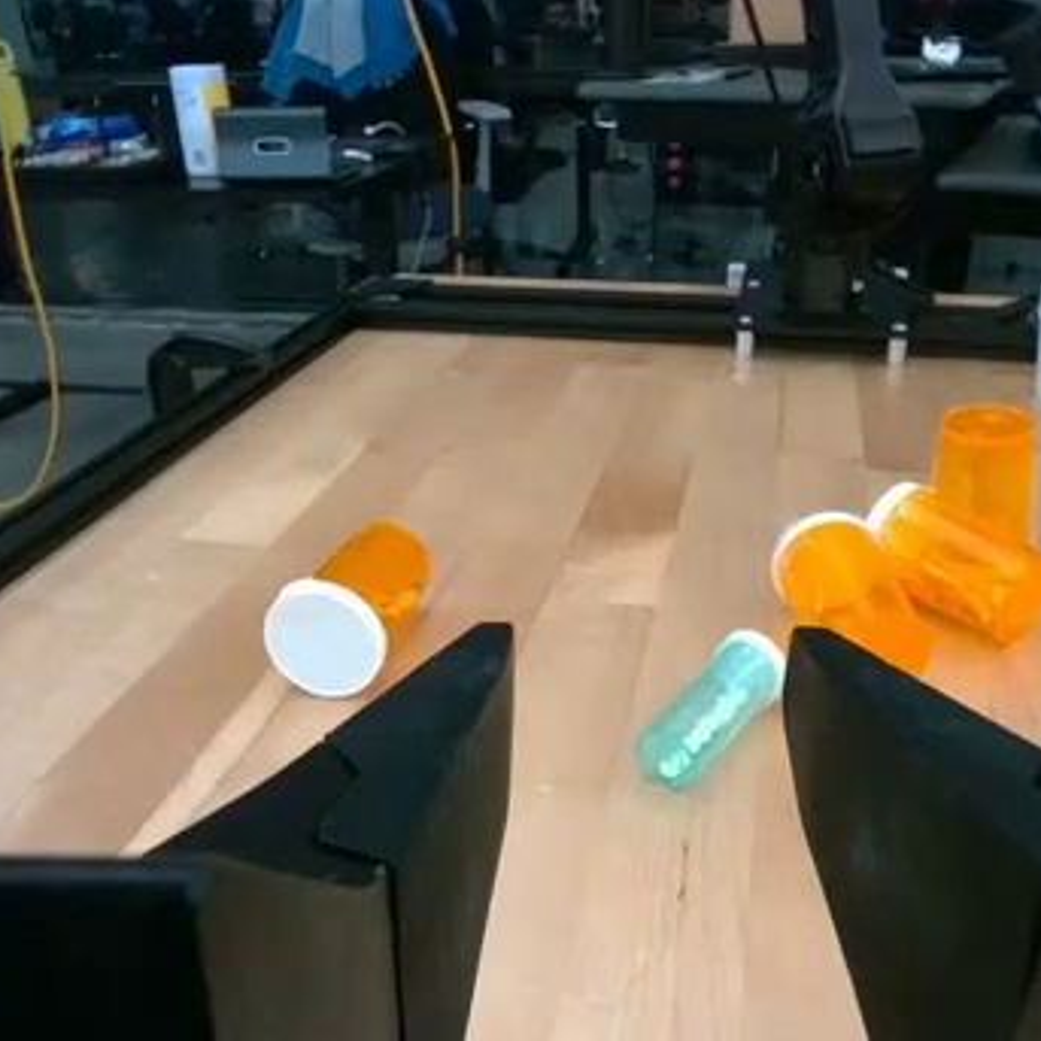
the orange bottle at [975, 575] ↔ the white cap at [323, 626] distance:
25.1 centimetres
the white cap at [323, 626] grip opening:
4.4 centimetres
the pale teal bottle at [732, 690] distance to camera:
33.3 centimetres
